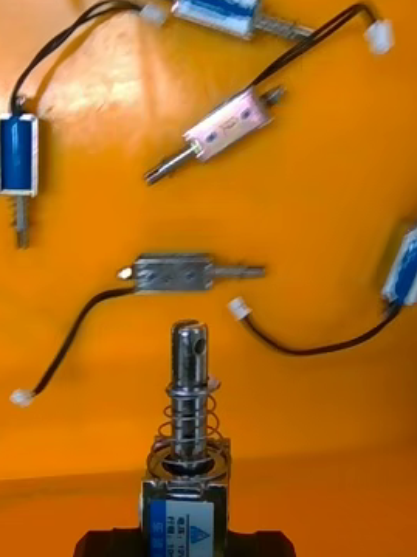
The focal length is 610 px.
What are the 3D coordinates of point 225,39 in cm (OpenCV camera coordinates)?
(0.6, -9.0, 22.7)

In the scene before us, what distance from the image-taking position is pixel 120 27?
22.7 cm

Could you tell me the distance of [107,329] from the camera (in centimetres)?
25.8

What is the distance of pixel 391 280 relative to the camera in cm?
23.7

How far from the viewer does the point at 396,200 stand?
242 mm

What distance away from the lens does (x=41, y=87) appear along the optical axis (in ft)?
0.763

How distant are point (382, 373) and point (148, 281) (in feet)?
0.349

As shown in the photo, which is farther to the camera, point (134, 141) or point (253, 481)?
point (253, 481)

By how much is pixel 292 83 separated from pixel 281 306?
0.291ft

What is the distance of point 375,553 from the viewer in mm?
215

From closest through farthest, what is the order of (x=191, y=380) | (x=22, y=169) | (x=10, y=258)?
(x=191, y=380) < (x=22, y=169) < (x=10, y=258)

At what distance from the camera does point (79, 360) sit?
0.261 m

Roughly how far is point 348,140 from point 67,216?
11.5 centimetres

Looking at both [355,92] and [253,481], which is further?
[253,481]

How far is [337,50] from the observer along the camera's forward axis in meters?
0.228

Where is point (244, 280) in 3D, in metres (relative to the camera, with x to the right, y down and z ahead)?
(0.014, 0.001, 0.251)

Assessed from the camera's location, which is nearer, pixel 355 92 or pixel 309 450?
pixel 355 92

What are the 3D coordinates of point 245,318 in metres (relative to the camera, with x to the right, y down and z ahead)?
(0.015, 0.016, 0.252)

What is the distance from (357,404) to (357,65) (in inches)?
5.45

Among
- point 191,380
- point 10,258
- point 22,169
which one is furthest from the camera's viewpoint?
point 10,258

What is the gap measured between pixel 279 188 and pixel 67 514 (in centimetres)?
16.1

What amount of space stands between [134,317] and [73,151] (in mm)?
72

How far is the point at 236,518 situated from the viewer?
0.241 meters
